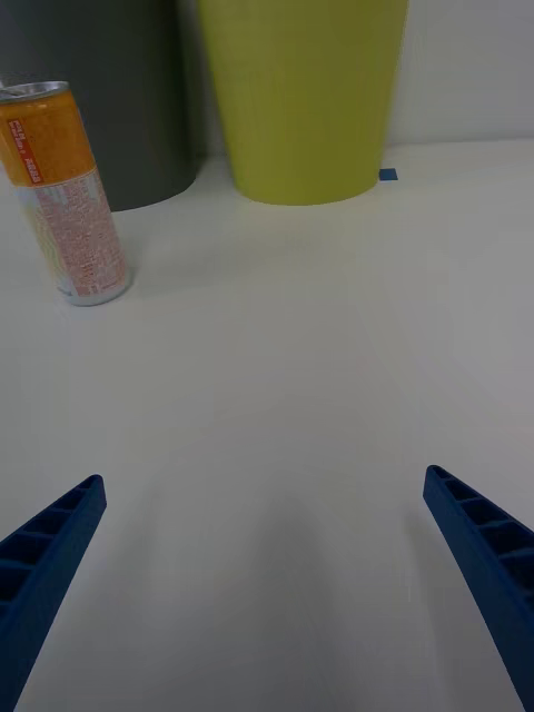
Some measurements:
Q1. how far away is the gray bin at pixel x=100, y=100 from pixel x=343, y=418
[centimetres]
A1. 35.7 centimeters

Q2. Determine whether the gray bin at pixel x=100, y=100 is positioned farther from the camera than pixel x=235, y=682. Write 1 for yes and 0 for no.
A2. 1

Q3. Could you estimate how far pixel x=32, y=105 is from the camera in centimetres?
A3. 23.0 centimeters

